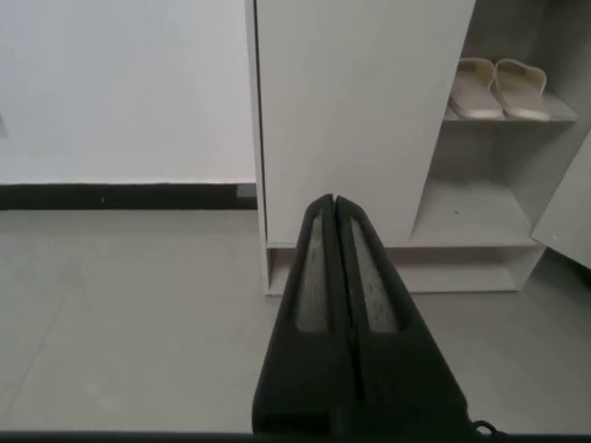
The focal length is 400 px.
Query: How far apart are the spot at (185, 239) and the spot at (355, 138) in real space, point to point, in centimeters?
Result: 54.0cm
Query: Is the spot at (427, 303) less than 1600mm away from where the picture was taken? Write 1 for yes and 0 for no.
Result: 1
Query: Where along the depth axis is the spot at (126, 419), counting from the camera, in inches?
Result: 27.2in
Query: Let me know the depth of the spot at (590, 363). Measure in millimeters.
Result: 784mm
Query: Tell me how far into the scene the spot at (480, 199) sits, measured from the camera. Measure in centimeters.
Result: 88.4cm
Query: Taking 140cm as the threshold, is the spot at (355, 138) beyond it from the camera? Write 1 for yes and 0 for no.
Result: 0
